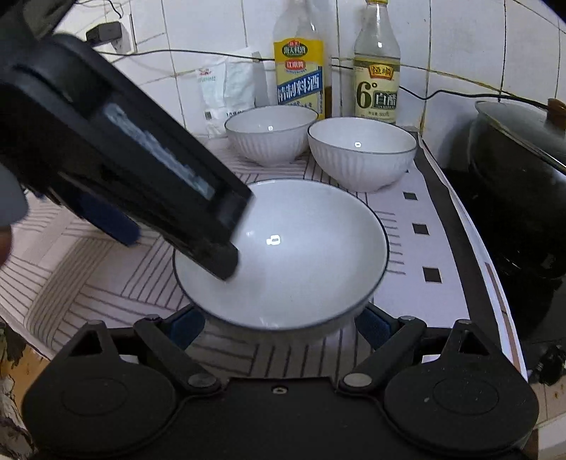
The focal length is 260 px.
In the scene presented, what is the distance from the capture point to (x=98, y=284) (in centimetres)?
20.6

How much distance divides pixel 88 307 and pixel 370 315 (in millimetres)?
228

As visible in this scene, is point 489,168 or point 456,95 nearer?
point 489,168

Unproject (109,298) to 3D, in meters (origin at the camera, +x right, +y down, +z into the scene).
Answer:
(-0.150, 0.046, 0.195)

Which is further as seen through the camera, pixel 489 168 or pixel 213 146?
pixel 213 146

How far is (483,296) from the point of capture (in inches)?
6.48

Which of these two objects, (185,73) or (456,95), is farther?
(185,73)

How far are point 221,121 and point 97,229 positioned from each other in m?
0.262

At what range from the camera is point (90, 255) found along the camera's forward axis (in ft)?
0.774

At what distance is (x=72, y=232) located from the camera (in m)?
0.274

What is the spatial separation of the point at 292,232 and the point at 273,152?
0.154m

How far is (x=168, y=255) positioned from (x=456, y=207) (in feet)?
1.012

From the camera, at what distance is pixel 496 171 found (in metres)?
0.218

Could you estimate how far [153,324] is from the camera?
0.279 feet

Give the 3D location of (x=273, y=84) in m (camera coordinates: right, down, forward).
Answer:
(-0.010, -0.277, 0.392)

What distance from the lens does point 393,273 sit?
19.4 centimetres

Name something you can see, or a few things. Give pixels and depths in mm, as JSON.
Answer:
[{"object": "white bag", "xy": [226, 92], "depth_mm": 370}]

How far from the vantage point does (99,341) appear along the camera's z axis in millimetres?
68
